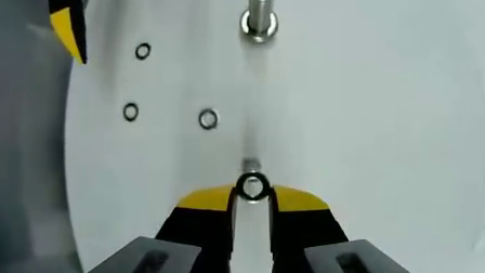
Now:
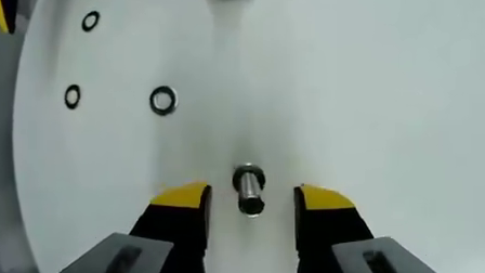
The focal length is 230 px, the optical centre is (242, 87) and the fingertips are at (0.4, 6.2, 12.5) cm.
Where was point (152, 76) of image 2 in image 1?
[198, 100]
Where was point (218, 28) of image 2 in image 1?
[249, 68]
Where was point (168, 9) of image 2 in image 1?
[210, 49]
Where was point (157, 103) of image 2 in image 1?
[204, 121]
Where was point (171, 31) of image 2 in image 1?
[213, 67]
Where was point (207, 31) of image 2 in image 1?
[241, 70]
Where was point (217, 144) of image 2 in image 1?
[247, 154]
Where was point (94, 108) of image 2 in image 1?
[151, 122]
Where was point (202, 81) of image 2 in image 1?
[237, 107]
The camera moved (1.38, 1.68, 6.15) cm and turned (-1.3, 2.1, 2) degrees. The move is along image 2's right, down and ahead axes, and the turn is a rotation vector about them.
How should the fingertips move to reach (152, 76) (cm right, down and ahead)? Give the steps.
Same point in image 1: (198, 100)
Lens distortion: too large to triangulate
Estimated depth ~ 14.4 cm
Right of the camera ~ -6.0 cm
Down from the camera ~ -0.7 cm
Offset = (right, down, depth) - fingertips = (-6.0, -0.7, 14.4) - (0.4, 6.2, 12.5) = (-6.4, -6.9, 1.9) cm
Between the fingers? no
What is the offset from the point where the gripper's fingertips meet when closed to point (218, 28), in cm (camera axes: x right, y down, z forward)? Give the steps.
Same point in image 1: (249, 68)
Lens distortion: small
Corrected for the turn = (249, 68) rotated by (1.3, -2.1, -2) degrees = (240, 63)
Shift in y = 63 - 28 = 35 px
Pixels from centre = 63 - 87 = -24 px
Depth = (focal length * move down - pixels from centre * move ahead) / shift = (230 * 1.68 - (-24) * 6.15) / 35 = (386.4 - (-147.6)) / 35 = 534 / 35 = 15.3 cm
Right of the camera = (x - centre x) * depth / focal length = (218 - 242) * 15.3 / 230 = -1.6 cm
Down from the camera = (y - centre y) * depth / focal length = (28 - 87) * 15.3 / 230 = -3.9 cm
Offset = (right, down, depth) - fingertips = (-1.6, -3.9, 15.3) - (0.4, 6.2, 12.5) = (-2.0, -10.1, 2.8) cm
Between the fingers? no
